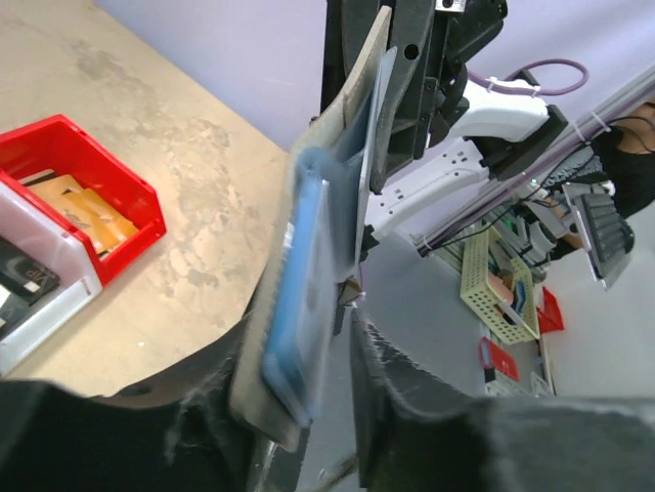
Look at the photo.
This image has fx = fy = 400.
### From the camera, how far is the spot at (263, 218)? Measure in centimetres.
71.4

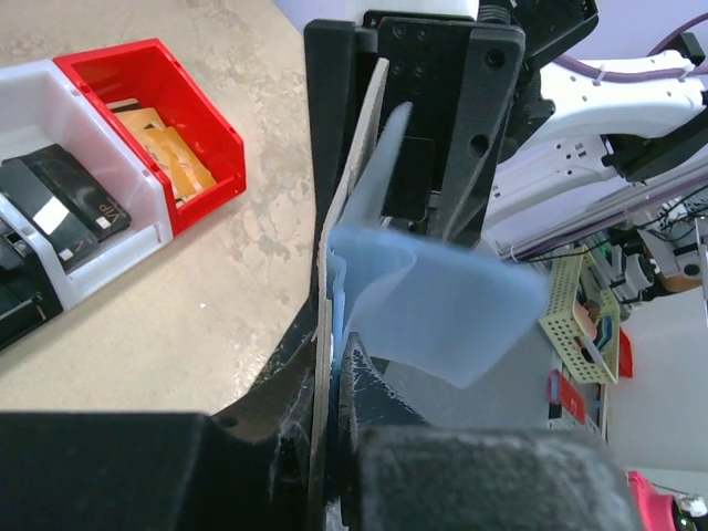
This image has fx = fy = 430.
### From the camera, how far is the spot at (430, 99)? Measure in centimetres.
18.8

